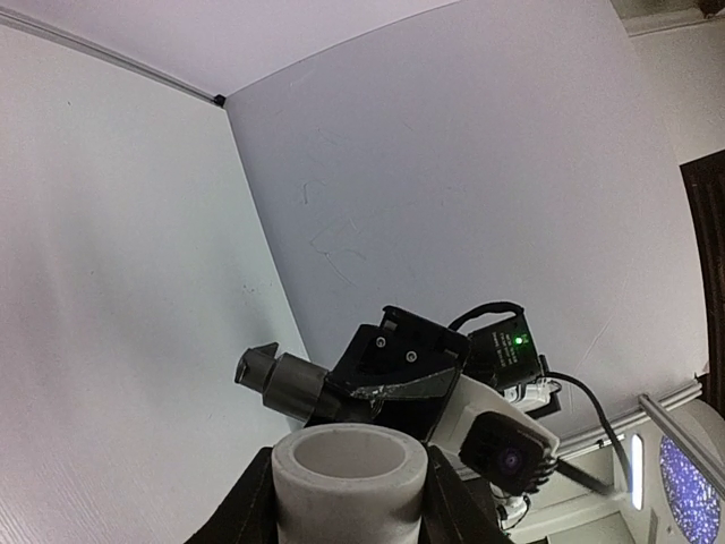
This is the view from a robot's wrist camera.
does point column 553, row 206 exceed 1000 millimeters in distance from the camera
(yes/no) No.
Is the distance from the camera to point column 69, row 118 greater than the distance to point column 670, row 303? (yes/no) No.
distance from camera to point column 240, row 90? 846 millimeters.
